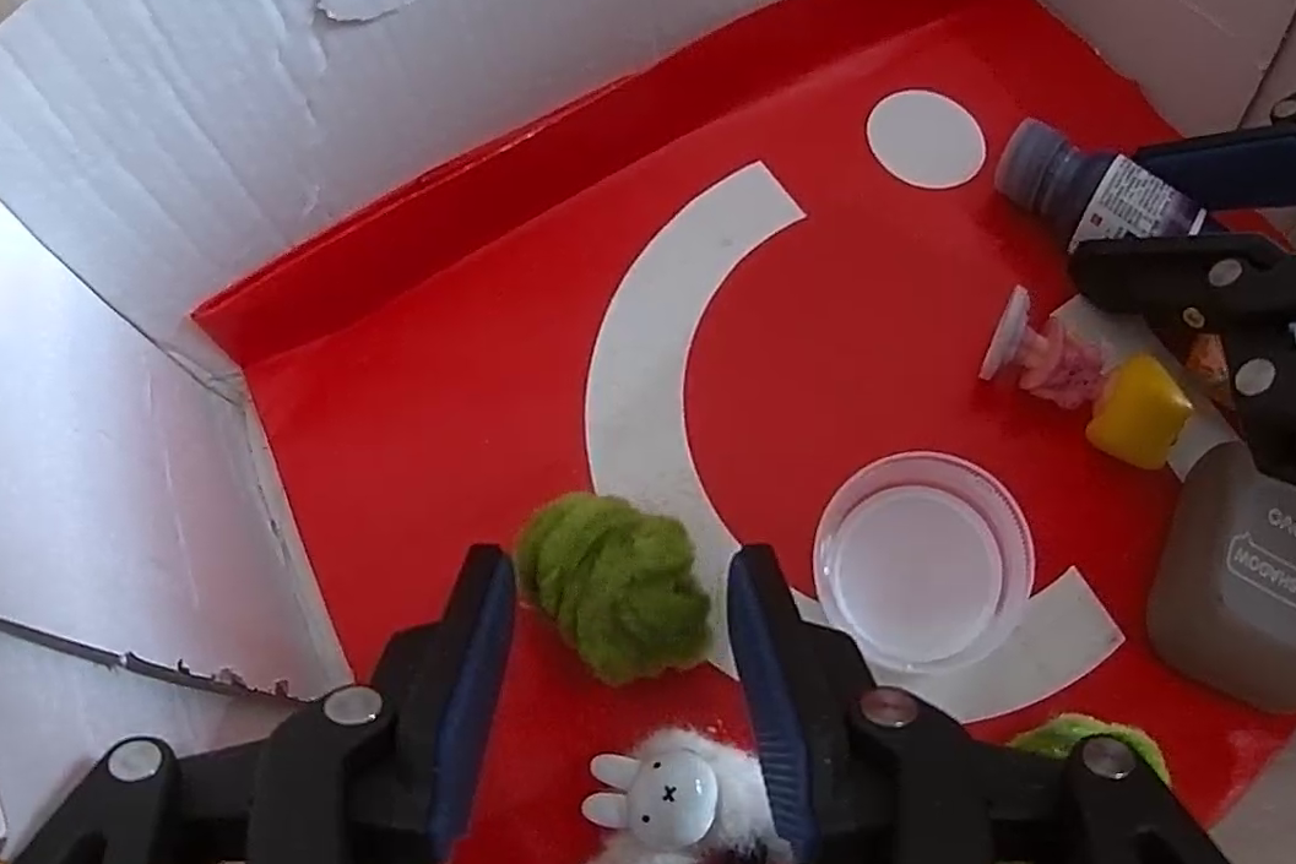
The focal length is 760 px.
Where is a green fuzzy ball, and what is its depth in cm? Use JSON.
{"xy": [607, 568], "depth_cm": 11.7}
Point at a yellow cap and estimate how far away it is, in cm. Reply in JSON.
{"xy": [1139, 413], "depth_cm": 12.4}
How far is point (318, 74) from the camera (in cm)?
12.6
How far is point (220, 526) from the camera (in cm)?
13.3
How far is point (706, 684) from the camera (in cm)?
12.7
